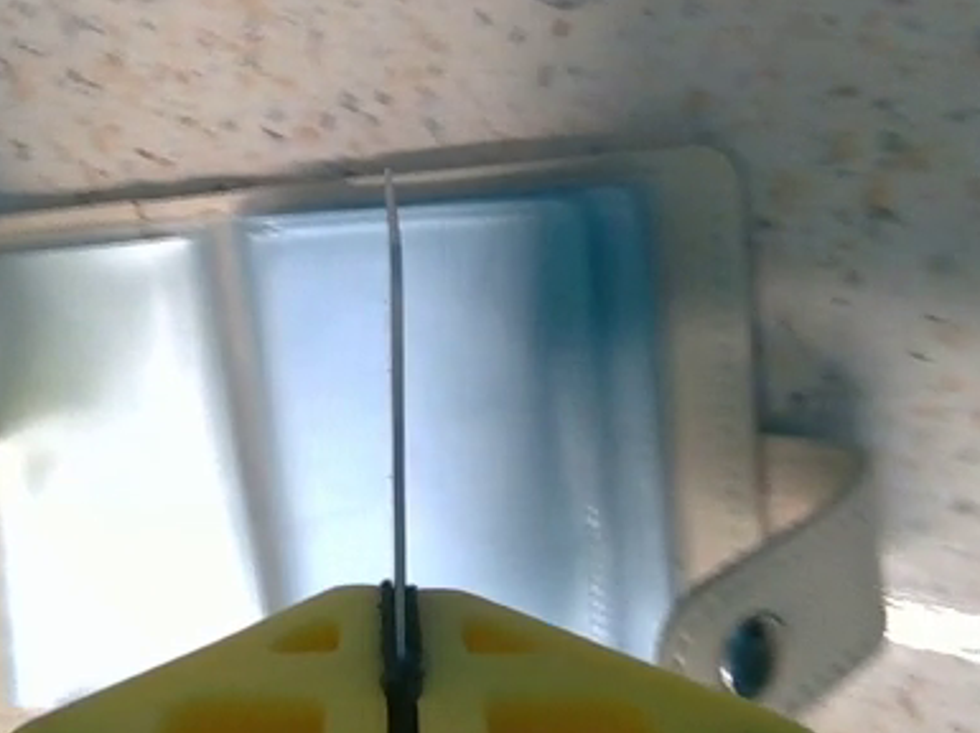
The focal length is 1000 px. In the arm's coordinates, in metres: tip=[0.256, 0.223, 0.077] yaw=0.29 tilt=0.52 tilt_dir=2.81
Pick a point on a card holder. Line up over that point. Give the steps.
Card holder: pixel (551, 388)
Going straight down, the gripper lands at: (587, 426)
Offset right in the image ~ -0.006 m
Offset up in the image ~ 0.006 m
Image right, in the arm's axes = (cos(yaw), sin(yaw)) = (cos(0.29), sin(0.29)) = (0.958, 0.286)
Image up, in the arm's axes = (-sin(yaw), cos(yaw)) = (-0.286, 0.958)
Move = offset right * image right + offset up * image up = -0.006 * (0.958, 0.286) + 0.006 * (-0.286, 0.958) = (-0.007, 0.004) m
Target = tip + move = (0.256, 0.223) + (-0.007, 0.004) = (0.249, 0.227) m
Distance to move = sqrt((-0.007)**2 + 0.004**2) = 0.008 m
Lined up to begin with (within 0.02 m)? 0.008 < 0.02, so yes
